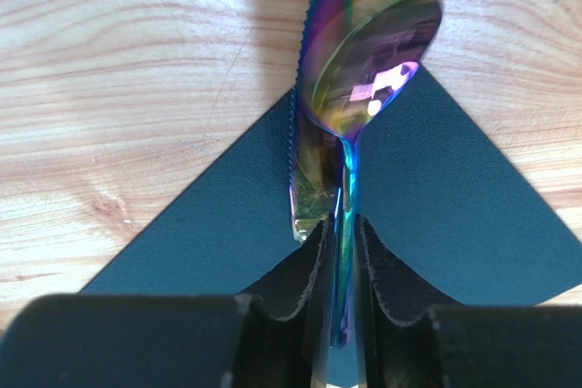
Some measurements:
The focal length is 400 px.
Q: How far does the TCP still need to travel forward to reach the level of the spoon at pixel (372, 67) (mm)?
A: approximately 14 millimeters
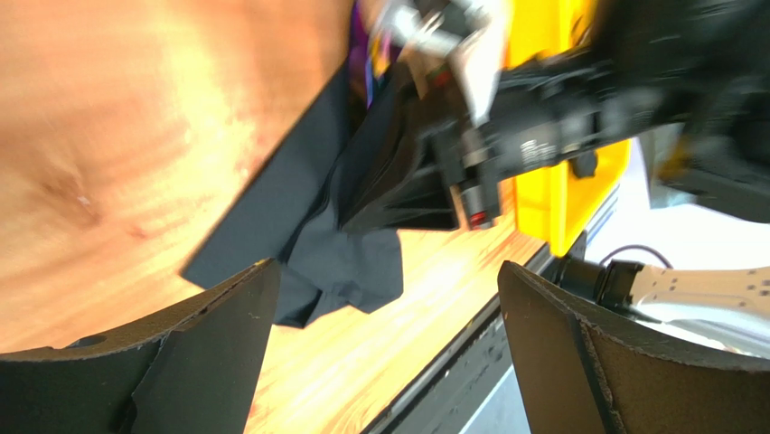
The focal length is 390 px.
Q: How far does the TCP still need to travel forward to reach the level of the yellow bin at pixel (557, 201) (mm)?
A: approximately 204 millimeters
